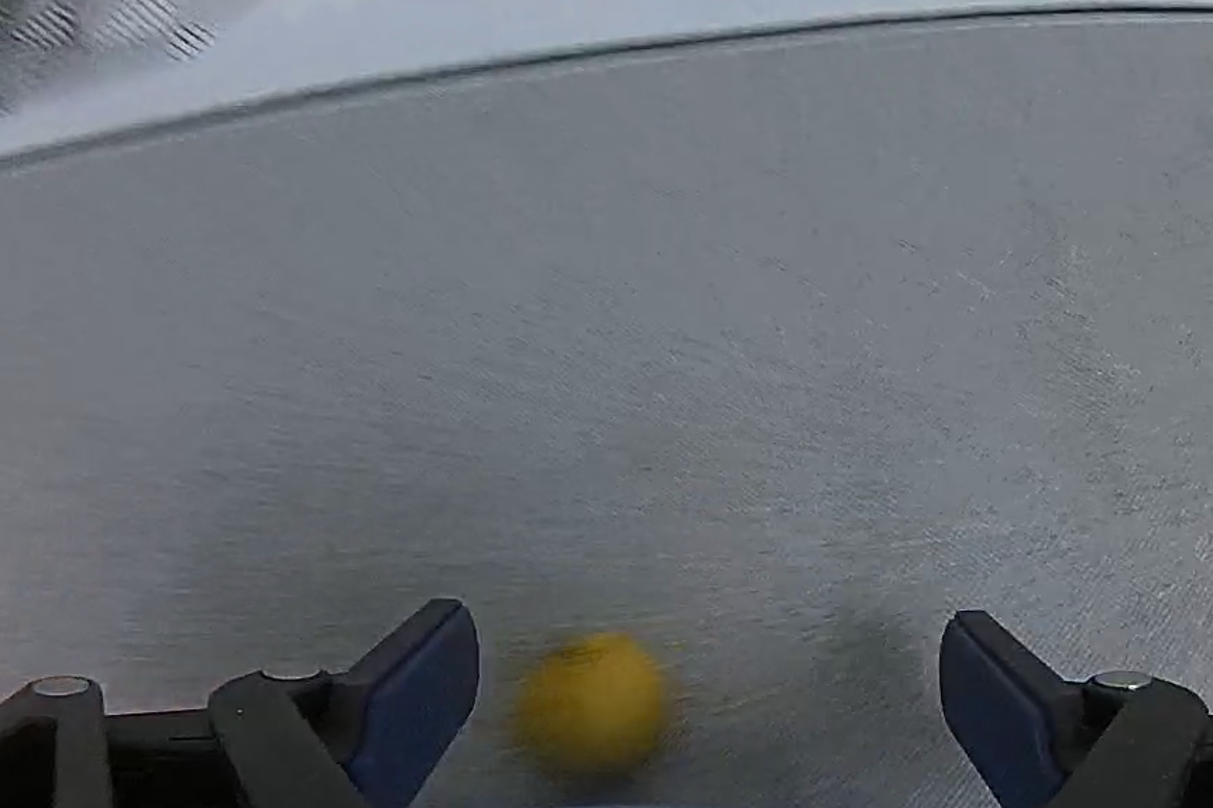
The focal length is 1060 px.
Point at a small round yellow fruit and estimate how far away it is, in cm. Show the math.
Position in the image: (590, 700)
Endpoints: (540, 658), (647, 765)
Apparent span = √((647 - 540)² + (765 - 658)²) = 151 px
True span ≈ 2.7 cm
Distance from the camera = focal length × true span / apparent span = 1060 × 2.7 / 151 = 19.0 cm
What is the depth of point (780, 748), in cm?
18.5
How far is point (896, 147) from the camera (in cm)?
25.7
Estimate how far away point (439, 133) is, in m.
0.274
